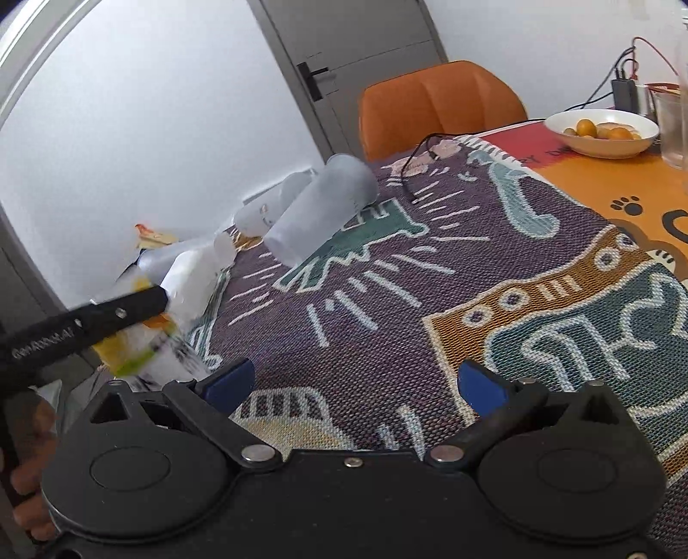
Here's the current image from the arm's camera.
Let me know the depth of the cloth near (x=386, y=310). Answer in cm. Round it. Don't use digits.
twenty-five centimetres

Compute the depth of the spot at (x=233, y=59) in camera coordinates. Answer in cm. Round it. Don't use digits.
one hundred thirty centimetres

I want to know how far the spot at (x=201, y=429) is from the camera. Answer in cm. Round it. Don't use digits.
six centimetres

